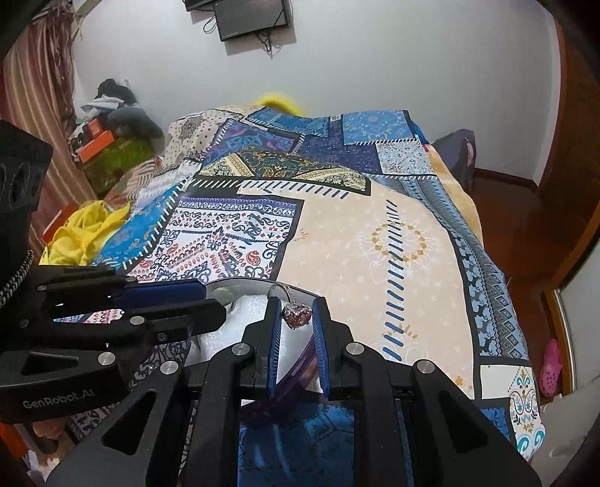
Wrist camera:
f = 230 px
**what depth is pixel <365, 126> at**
Approx. 55.6 cm.

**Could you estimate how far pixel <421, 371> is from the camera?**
Approx. 6.1 cm.

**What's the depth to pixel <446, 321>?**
Approx. 13.6 cm.

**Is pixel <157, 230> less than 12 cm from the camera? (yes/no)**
No.

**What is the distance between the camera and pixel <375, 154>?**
Approx. 50.3 cm.

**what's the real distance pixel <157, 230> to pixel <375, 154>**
Approx. 49.0 cm.

